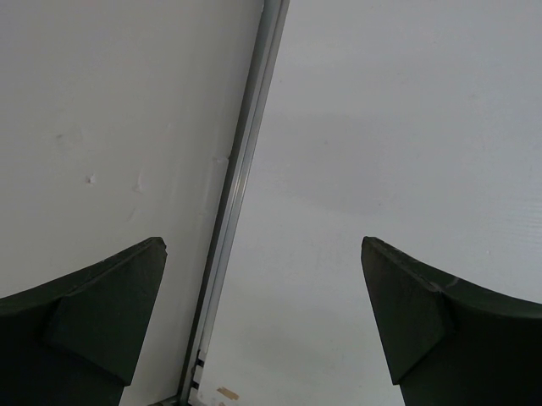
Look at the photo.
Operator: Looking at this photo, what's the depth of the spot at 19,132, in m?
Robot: It's 0.286 m away.
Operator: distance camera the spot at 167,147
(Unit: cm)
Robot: I'd estimate 42.9 cm.
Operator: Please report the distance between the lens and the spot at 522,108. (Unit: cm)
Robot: 30.0 cm from the camera.
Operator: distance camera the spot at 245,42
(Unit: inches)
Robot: Roughly 21.1 in from the viewpoint.
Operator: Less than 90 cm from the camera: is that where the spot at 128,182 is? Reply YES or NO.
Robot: YES
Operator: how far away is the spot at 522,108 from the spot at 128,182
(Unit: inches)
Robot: Just about 16.2 in.
